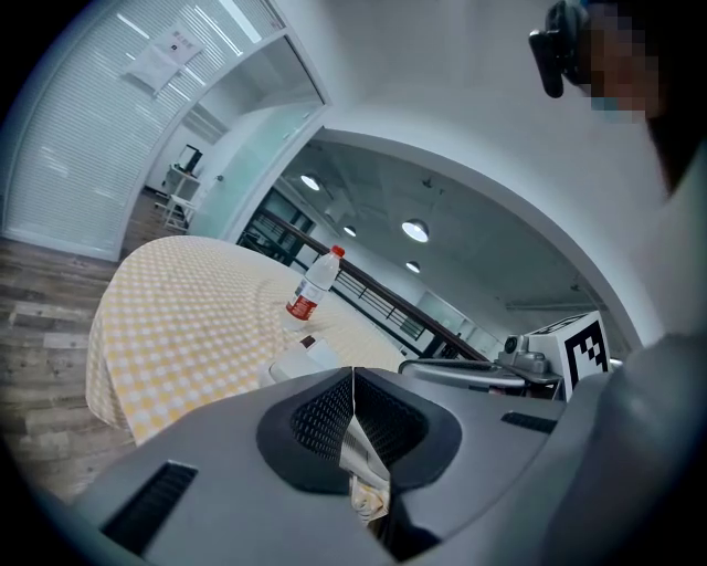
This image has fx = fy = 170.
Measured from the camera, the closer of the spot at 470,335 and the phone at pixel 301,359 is the phone at pixel 301,359.
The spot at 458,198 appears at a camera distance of 8.9 ft.
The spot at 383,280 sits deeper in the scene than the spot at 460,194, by 10.8 ft.
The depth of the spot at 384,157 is 9.7 ft.
